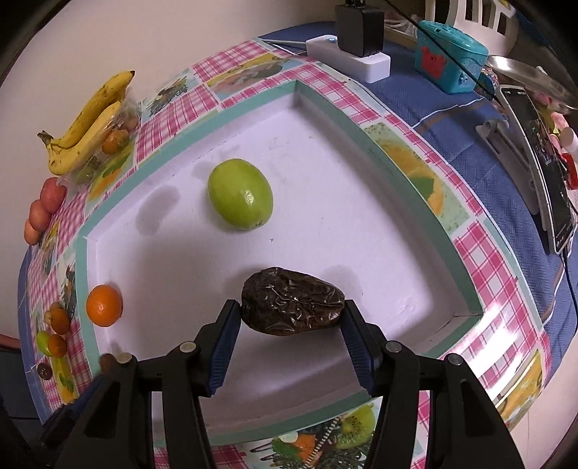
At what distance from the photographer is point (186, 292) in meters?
0.150

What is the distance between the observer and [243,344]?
0.132 m

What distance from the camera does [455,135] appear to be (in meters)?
0.144

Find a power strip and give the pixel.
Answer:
(350, 60)

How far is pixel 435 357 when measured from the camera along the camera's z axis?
8.8cm

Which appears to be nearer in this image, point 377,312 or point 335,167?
point 377,312

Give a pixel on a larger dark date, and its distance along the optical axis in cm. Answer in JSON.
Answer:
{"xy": [293, 301], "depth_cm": 10.7}

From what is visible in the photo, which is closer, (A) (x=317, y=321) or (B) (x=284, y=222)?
(A) (x=317, y=321)

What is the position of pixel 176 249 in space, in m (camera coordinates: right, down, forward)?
(-0.090, 0.001, 0.163)

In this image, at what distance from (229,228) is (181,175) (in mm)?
86

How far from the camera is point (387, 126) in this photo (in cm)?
16.3

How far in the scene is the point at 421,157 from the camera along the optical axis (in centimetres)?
14.8

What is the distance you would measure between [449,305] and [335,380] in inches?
3.39

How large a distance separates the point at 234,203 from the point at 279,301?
63 mm

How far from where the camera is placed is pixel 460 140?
0.141 metres

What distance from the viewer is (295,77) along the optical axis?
0.642ft

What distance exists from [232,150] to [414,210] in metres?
0.156

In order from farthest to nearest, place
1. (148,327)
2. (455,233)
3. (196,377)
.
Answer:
(148,327) > (455,233) > (196,377)

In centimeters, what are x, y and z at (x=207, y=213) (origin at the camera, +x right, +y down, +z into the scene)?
(-6.3, -2.7, 16.6)

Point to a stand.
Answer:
[513, 161]
